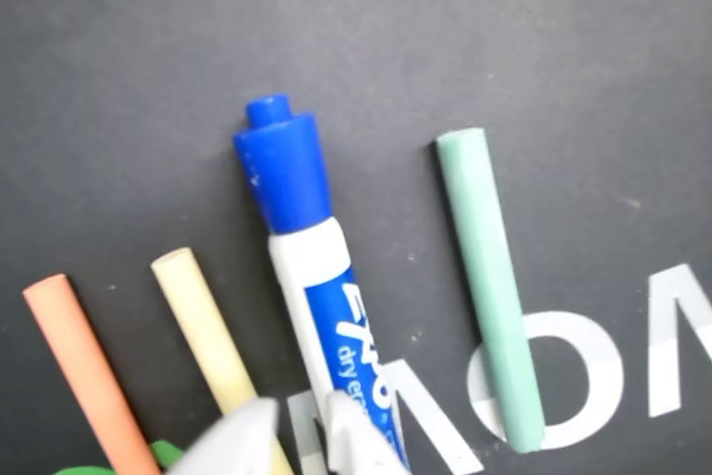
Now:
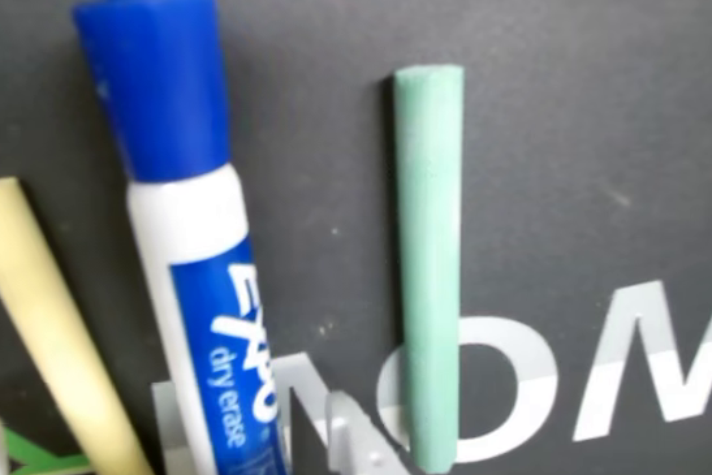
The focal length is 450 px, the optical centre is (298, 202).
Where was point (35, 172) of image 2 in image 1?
[199, 244]
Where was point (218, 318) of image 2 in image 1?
[340, 323]
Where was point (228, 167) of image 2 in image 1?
[332, 218]
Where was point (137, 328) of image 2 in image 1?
[273, 351]
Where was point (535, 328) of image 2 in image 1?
[590, 317]
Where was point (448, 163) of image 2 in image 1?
[486, 194]
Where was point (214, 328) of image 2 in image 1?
[338, 331]
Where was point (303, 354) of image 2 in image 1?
[403, 360]
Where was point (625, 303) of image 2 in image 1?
[661, 287]
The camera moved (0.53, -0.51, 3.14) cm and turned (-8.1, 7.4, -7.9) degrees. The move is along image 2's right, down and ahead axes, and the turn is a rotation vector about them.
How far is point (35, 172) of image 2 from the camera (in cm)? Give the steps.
Same point in image 1: (199, 244)
Lens distortion: small
With the camera's turn undone = (199, 244) rotated by (8.1, -7.4, 7.9) degrees = (136, 162)
Shift in x = 136 - 35 = 101 px
Pixels from centre = 136 - 298 = -162 px
Depth = (focal length × move right - pixels from centre × move ahead) / shift = (450 × 0.53 - (-162) × 3.14) / 101 = (238.5 - (-508.68)) / 101 = 747.18 / 101 = 7.4 cm
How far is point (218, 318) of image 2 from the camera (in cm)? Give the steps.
Same point in image 1: (340, 323)
Lens distortion: small
With the camera's turn undone = (340, 323) rotated by (8.1, -7.4, 7.9) degrees = (269, 257)
Shift in y = 257 - 318 = -61 px
Pixels from centre = 257 - 202 = 55 px
Depth = (focal length × move down - pixels from centre × move ahead) / shift = (450 × (-0.51) - 55 × 3.14) / (-61) = (-229.5 - 172.7) / (-61) = -402.2 / (-61) = 6.6 cm
